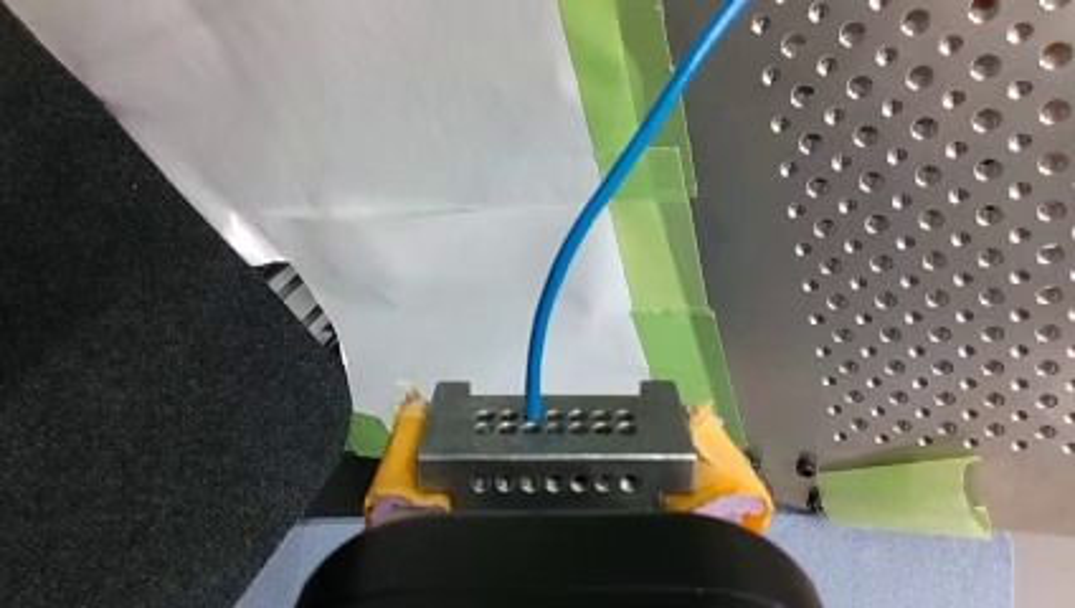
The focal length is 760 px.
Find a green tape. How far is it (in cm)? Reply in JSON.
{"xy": [893, 497], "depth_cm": 40.1}
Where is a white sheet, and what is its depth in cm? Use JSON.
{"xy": [368, 122], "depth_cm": 39.8}
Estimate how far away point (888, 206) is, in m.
0.307
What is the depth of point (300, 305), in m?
0.566
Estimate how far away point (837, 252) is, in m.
0.329
